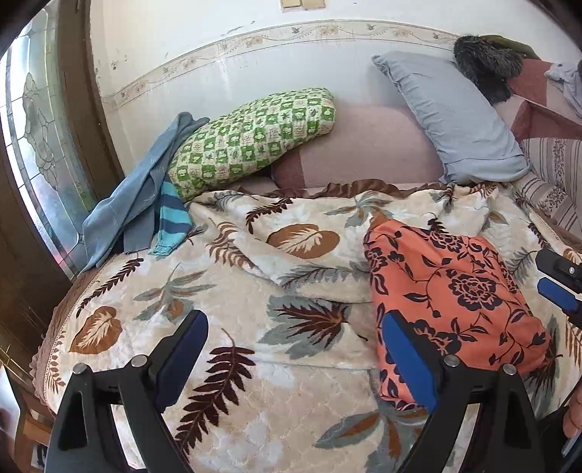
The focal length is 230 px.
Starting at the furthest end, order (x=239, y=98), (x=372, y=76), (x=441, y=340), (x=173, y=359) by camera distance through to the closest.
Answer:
1. (x=239, y=98)
2. (x=372, y=76)
3. (x=441, y=340)
4. (x=173, y=359)

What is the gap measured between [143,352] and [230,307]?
0.159 meters

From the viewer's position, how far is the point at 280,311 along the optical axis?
32.4 centimetres

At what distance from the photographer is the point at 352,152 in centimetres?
64.1

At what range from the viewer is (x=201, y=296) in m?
0.359

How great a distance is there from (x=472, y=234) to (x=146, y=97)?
136.4 centimetres

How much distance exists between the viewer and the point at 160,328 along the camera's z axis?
0.283m

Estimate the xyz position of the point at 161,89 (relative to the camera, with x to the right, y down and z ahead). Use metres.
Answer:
(-0.608, -0.701, 0.817)

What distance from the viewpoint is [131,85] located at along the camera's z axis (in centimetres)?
78.4

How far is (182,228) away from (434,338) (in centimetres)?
55.9

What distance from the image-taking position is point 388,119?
0.634 m

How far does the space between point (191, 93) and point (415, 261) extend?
107.1 cm

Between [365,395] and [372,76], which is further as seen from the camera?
[372,76]

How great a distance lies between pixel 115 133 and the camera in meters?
0.883

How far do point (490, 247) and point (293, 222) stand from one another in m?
0.399

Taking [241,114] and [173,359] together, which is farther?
[241,114]

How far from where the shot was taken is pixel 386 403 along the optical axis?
7.34 inches

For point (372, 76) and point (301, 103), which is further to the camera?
point (372, 76)

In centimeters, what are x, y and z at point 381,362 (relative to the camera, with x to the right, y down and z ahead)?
(9.3, 12.8, 20.0)

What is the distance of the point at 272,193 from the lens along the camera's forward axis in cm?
60.8

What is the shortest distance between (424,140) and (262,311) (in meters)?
0.670

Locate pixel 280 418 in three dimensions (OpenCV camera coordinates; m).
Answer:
(-0.012, 0.192, 0.192)

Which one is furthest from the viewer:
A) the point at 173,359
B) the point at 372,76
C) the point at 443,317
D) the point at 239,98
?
the point at 239,98
